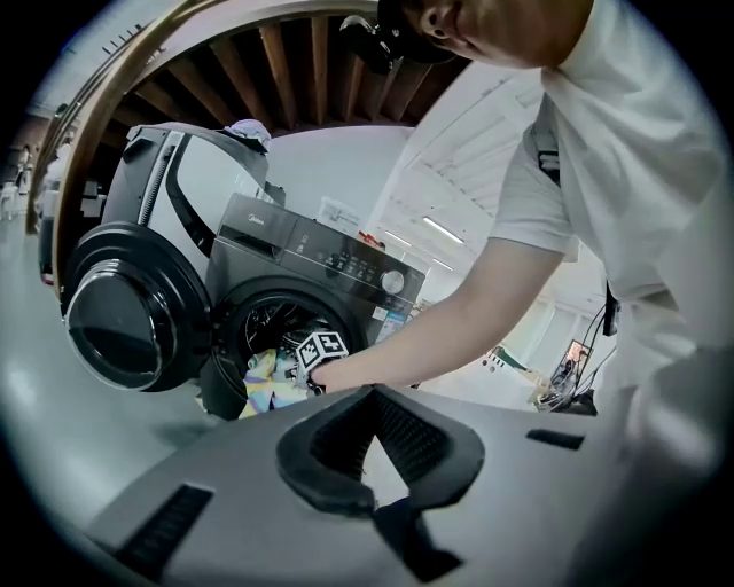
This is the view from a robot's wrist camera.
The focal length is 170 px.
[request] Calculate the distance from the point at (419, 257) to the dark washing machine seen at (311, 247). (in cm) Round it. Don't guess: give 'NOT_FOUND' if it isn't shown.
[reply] 560 cm.
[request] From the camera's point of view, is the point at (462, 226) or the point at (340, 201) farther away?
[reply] The point at (462, 226).
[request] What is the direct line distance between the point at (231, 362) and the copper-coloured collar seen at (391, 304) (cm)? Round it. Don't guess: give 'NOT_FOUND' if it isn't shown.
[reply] NOT_FOUND
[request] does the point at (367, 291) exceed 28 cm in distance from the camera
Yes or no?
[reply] Yes.
